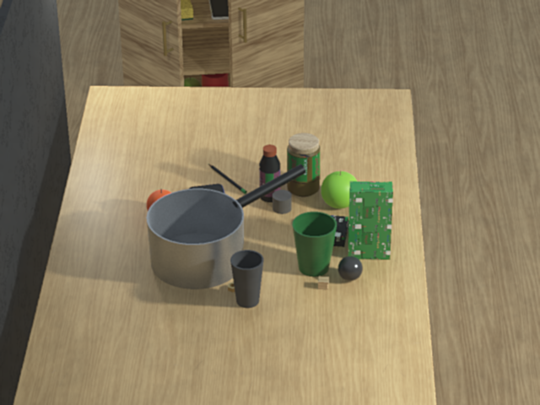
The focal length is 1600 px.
Q: The cylinder @ column 282, row 202 — depth in meters? Digits only.
A: 3.46
Q: How far away from the viewer does the cup @ column 314, row 242 sit in meters? Digits only.
A: 3.23
Q: how far is the cup @ column 314, row 242 from the cylinder @ column 282, row 202 in real life
(in meters) Digits only.
A: 0.25
Q: What depth does the camera see the surface at column 248, row 262 at in meters? Digits only.
A: 3.21
